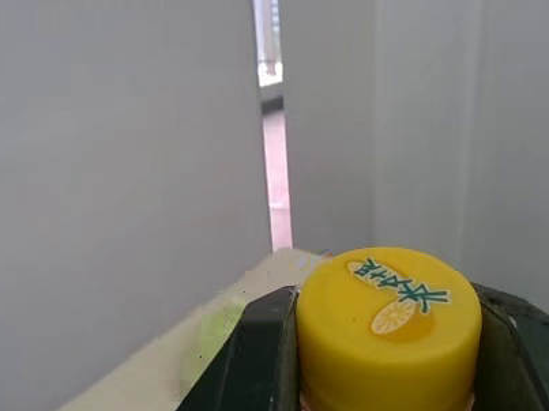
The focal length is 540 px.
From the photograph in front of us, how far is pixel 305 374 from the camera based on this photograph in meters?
0.083

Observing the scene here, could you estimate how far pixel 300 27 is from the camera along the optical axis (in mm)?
930

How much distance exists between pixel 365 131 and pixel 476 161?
201 mm

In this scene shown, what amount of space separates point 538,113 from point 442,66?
17.5 cm

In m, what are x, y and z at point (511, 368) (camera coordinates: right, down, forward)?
(0.032, 0.022, 0.068)

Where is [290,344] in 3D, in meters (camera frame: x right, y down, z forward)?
(0.002, 0.021, 0.078)

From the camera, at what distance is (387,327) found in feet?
0.253

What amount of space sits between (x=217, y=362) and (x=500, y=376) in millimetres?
40

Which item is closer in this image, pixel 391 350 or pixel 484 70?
pixel 391 350

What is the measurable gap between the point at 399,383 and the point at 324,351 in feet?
0.039

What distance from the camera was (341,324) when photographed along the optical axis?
7.9cm

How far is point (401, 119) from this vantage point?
902mm

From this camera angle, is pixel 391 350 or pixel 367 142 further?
pixel 367 142

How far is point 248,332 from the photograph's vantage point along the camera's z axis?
0.077 meters

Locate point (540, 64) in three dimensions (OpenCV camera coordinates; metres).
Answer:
(0.417, -0.223, 0.817)

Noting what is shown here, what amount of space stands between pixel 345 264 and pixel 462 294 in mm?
22

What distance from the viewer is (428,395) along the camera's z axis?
0.240ft

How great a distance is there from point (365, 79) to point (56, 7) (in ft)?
1.507

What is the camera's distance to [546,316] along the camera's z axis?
74 millimetres

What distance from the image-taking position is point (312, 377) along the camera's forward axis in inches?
3.20
